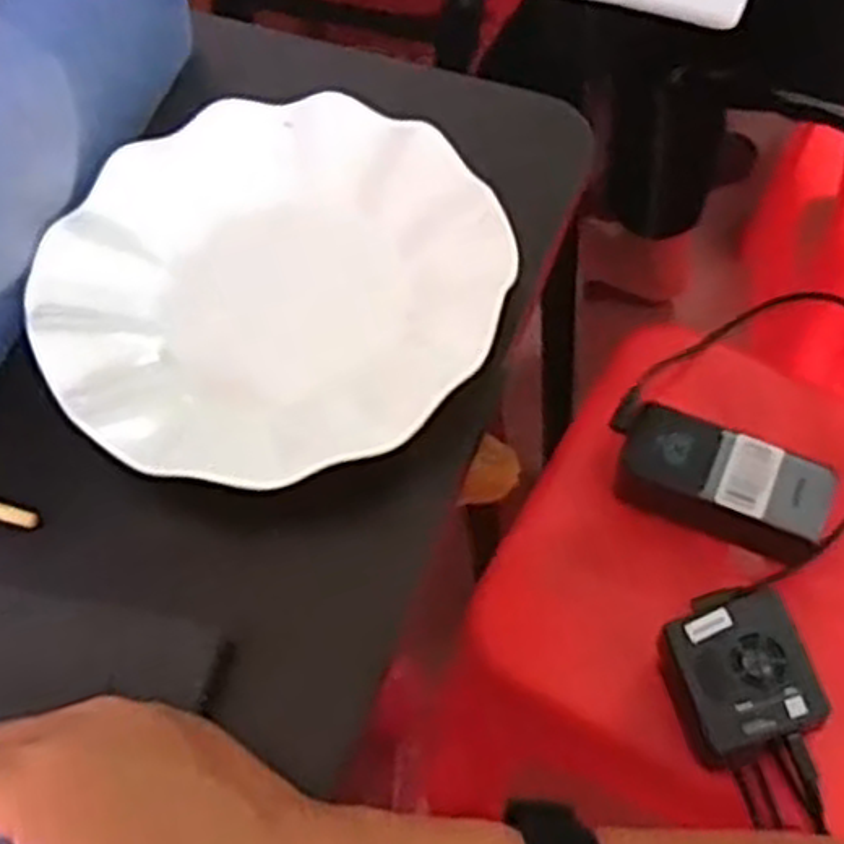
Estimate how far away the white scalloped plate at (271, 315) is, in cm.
45.2
